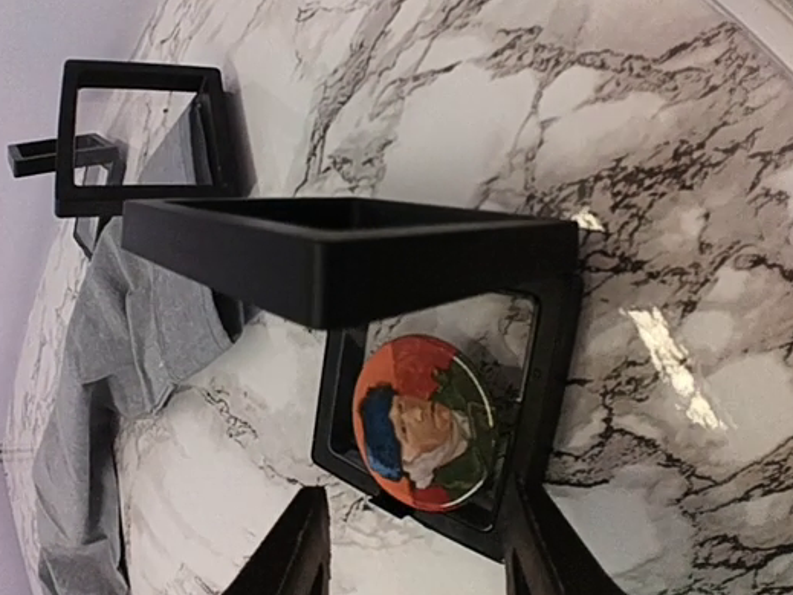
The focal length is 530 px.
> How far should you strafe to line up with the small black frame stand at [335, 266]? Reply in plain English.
0.9 cm to the left, more or less.
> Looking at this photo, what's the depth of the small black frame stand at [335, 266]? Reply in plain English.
It's 5.7 cm away.
